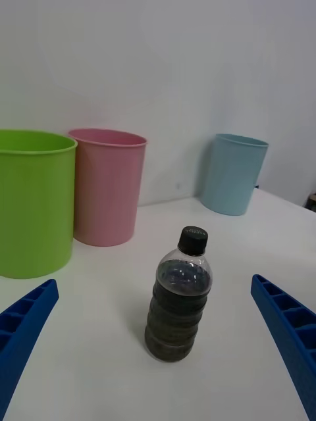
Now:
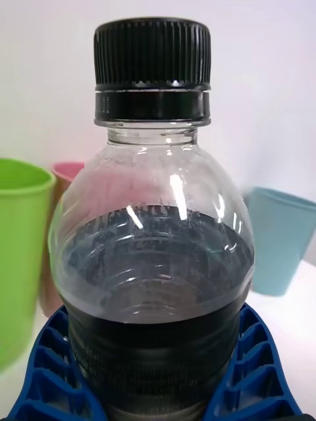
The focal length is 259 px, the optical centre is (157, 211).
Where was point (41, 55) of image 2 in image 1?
[42, 49]
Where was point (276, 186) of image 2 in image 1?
[233, 131]
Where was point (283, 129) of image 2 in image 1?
[234, 83]
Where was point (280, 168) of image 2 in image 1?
[235, 116]
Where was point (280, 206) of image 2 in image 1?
[234, 146]
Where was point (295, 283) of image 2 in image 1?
[254, 207]
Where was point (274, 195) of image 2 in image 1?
[232, 139]
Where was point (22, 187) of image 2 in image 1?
[47, 151]
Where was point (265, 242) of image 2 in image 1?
[226, 176]
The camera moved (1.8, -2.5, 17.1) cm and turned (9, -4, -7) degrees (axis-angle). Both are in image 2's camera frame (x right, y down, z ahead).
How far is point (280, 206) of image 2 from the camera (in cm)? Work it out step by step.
Same point in image 1: (234, 146)
Lens distortion: small
With the camera's turn undone = (234, 146) rotated by (-9, 4, 7) degrees = (257, 198)
Parallax in x = 257 - 280 = -23 px
Pixels from centre = 257 - 157 = 100 px
Depth = (focal length · move right - pixels from centre · move ahead) / parallax = (259 · 1.8 - 100 · 17.1) / (-23) = (466.2 - 1710) / (-23) = -1243.8 / (-23) = 54.1 cm
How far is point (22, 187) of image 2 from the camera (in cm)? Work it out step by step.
Same point in image 1: (47, 151)
Lens distortion: small
With the camera's turn undone = (47, 151) rotated by (-9, 4, 7) degrees = (76, 182)
Parallax in x = 76 - 22 = 54 px
Pixels from centre = 76 - 157 = -81 px
Depth = (focal length · move right - pixels from centre · move ahead) / parallax = (259 · 1.8 - (-81) · 17.1) / 54 = (466.2 - (-1385.1)) / 54 = 1851.3 / 54 = 34.3 cm
